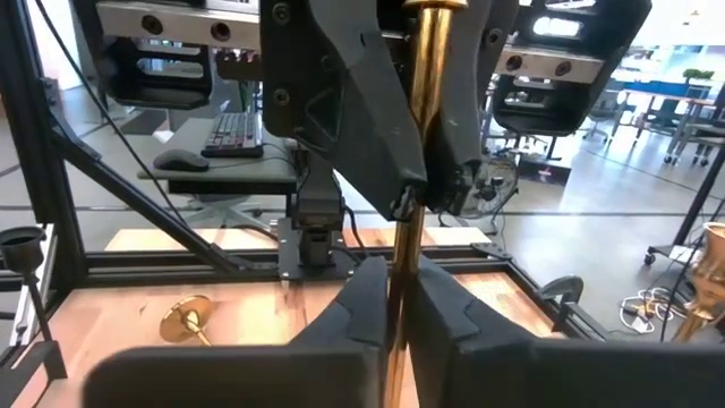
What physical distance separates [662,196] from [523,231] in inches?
93.51

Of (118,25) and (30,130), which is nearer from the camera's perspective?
(118,25)

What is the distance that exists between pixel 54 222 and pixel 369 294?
58.7 cm

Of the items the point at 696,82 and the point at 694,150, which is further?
the point at 694,150

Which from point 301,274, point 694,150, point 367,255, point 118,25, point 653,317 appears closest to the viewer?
point 118,25

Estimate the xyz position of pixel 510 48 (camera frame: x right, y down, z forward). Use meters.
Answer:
(0.056, -0.059, 0.136)

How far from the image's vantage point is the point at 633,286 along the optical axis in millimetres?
2378

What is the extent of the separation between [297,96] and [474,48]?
0.174 feet

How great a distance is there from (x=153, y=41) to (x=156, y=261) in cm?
55.8

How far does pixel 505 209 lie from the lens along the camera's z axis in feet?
11.095

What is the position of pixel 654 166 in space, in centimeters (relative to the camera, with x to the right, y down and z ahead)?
(398.0, -54.4, 491.5)

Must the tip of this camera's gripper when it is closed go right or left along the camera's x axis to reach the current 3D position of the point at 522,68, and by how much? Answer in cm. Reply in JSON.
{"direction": "right", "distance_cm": 5.1}

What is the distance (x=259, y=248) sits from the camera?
66.1 cm

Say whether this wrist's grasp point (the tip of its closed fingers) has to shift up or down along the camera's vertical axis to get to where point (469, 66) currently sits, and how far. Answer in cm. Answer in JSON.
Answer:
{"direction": "up", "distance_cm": 5.5}

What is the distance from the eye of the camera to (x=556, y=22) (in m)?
0.132

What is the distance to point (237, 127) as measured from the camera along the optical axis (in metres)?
1.131

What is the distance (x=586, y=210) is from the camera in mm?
3532

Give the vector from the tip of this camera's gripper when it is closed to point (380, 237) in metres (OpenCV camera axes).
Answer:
(0.032, 0.047, 0.667)

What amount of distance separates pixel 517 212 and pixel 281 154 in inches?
113.44

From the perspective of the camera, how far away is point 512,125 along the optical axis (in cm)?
15.6

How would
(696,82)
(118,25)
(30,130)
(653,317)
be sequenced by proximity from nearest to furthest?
(118,25), (30,130), (653,317), (696,82)

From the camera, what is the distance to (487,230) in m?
2.941

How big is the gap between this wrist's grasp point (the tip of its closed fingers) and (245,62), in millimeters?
84

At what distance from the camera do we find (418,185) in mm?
75

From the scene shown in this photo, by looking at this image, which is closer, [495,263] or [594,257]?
[495,263]

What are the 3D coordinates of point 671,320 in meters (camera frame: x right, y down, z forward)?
(1.765, 0.644, 2.061)

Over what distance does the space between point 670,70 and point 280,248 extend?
5.652 metres
